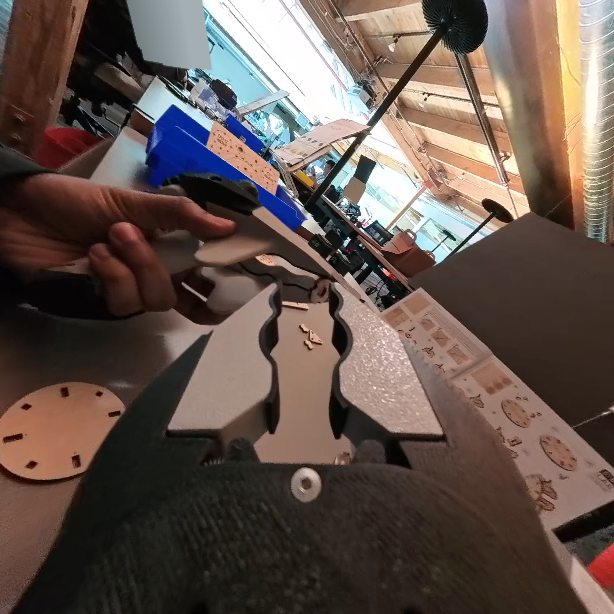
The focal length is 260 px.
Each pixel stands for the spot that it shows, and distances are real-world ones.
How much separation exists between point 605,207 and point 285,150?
3.970 m

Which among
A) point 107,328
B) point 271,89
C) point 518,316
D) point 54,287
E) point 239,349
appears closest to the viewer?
point 239,349

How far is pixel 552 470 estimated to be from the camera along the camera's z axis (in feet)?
0.995

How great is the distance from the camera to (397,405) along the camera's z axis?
69mm

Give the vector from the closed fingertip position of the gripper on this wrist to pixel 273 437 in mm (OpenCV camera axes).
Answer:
(-29, 127, 69)

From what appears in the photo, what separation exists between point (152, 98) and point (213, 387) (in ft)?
3.575

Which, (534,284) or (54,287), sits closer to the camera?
(54,287)

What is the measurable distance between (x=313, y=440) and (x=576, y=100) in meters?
3.880

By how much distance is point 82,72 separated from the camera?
1509 mm

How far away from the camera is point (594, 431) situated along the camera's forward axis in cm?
31.4

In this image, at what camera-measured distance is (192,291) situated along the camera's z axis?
0.199 metres

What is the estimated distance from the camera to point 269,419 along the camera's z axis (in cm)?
7.3

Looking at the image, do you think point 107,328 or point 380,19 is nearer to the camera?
point 107,328

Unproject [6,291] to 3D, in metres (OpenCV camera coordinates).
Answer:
(-0.199, -0.010, 0.170)

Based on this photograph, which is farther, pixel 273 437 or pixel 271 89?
pixel 271 89

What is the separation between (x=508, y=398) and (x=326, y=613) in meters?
0.427

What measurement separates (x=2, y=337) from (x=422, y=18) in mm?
5661

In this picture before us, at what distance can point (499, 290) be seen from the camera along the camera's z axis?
1.501 ft

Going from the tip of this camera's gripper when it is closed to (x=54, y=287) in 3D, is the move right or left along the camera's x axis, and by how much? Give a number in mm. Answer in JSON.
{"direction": "left", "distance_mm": 136}

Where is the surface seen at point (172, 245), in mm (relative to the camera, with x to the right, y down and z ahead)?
(-88, -40, 169)

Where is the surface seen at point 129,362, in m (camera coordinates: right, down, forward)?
(-0.129, 0.040, 0.188)

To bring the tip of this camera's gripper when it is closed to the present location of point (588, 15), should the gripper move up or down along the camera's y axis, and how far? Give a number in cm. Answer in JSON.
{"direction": "up", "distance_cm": 183.1}

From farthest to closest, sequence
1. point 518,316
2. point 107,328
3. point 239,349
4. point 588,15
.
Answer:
1. point 588,15
2. point 518,316
3. point 107,328
4. point 239,349

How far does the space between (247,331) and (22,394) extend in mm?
142

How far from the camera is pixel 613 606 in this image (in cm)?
39.6

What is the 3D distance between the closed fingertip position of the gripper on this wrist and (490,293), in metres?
0.450

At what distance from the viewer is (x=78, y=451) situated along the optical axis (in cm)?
13.3
